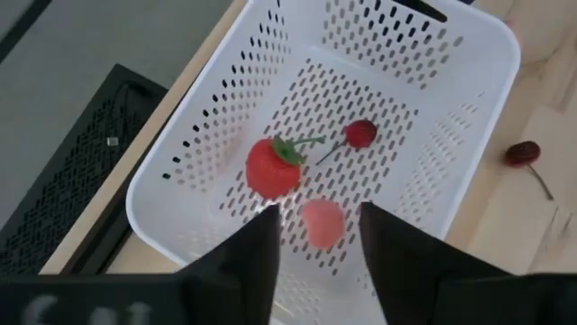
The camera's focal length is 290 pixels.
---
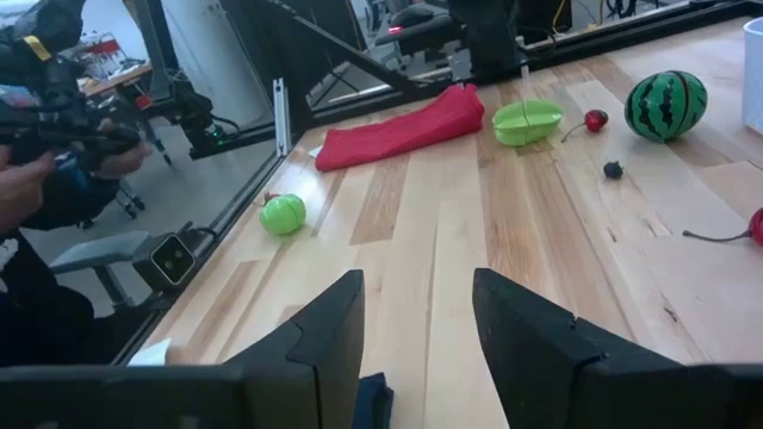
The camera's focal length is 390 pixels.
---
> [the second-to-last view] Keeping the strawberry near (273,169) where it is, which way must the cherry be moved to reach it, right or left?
left
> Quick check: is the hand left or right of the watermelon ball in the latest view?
left
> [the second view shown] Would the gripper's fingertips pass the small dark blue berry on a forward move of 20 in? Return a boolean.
true
